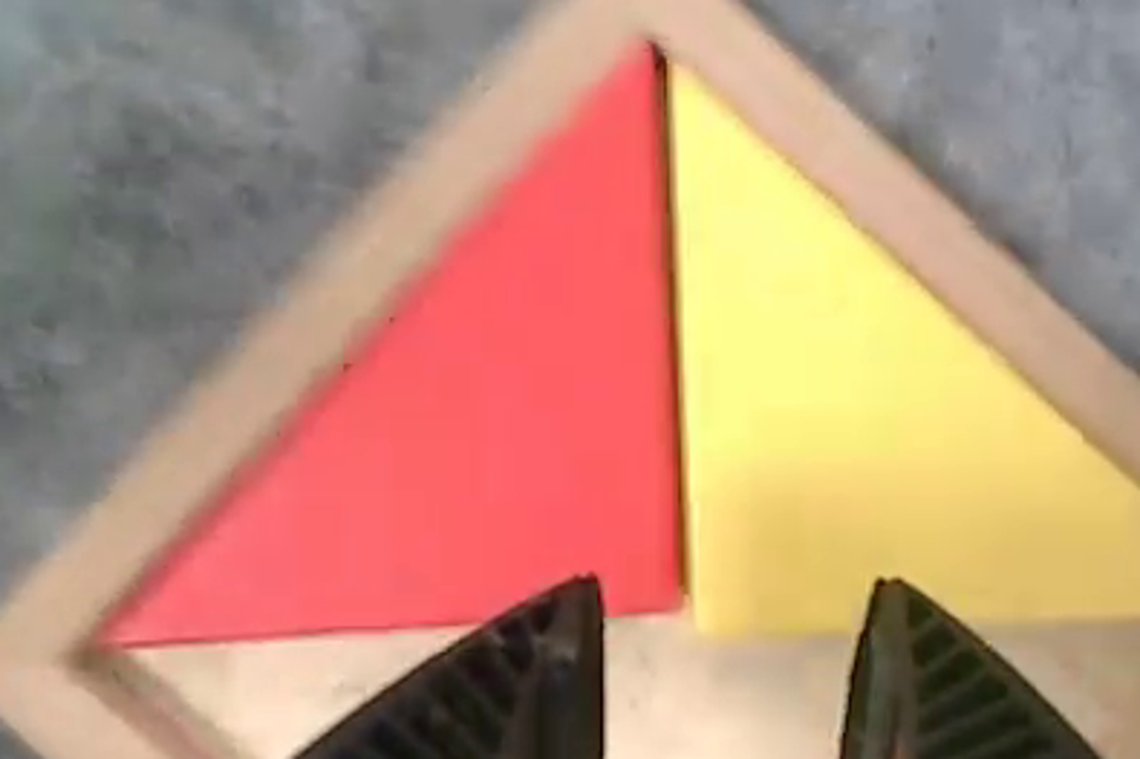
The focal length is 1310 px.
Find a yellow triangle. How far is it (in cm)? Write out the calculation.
Position in the image: (861, 445)
Opposite edges: (699, 624), (968, 333)
Span in pixels = sqrt((968 - 699)^2 + (624 - 333)^2) = 396 px
Actual span: about 4.8 cm
Distance = focal length * actual span / span in pixels = 1310 * 4.8 / 396 = 15.9 cm
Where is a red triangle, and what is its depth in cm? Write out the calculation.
Position in the image: (483, 460)
Opposite edges: (371, 340), (663, 610)
Span in pixels = sqrt((663 - 371)^2 + (610 - 340)^2) = 398 px
Actual span: about 4.8 cm
Distance = focal length * actual span / span in pixels = 1310 * 4.8 / 398 = 15.8 cm
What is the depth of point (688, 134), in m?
0.156
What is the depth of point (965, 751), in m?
0.101
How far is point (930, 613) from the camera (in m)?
0.118
